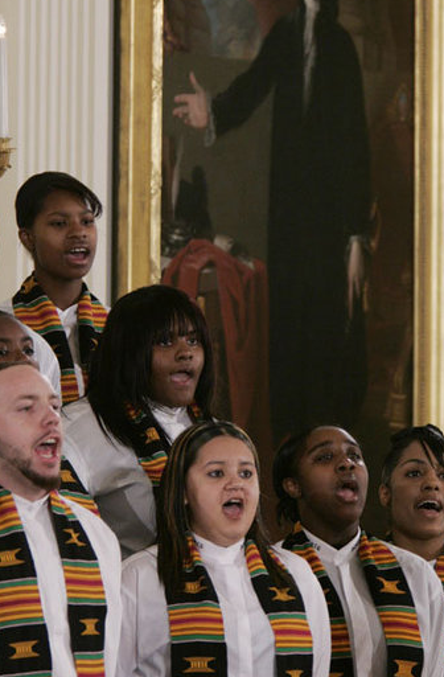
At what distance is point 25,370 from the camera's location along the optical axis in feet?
30.2

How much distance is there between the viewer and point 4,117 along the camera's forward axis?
12321 mm

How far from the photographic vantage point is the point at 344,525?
10.8m

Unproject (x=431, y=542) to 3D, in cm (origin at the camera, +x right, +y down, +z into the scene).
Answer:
(68, 66, 1148)

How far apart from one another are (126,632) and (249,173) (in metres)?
6.57

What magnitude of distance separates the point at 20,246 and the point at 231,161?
2.00 m

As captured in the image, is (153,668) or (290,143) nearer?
(153,668)

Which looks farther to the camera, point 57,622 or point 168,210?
point 168,210

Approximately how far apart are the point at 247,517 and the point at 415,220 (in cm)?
748

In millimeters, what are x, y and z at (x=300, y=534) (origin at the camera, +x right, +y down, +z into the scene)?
(241, 602, 10848)

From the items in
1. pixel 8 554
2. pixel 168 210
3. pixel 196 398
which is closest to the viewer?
pixel 8 554

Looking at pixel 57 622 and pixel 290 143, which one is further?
pixel 290 143

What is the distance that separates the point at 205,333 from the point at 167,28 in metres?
4.93

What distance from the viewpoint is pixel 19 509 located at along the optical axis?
908 cm

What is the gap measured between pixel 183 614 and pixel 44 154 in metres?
5.15

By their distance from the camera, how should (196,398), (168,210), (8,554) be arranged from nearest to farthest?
(8,554) < (196,398) < (168,210)

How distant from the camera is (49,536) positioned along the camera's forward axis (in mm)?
9110

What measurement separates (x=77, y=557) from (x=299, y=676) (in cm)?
80

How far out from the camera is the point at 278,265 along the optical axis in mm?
16140

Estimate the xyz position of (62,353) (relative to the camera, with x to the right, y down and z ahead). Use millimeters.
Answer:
(-507, 48, 11249)

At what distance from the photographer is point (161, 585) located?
9.57 m

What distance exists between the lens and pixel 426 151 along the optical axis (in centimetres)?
1712

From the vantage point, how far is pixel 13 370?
9.23m
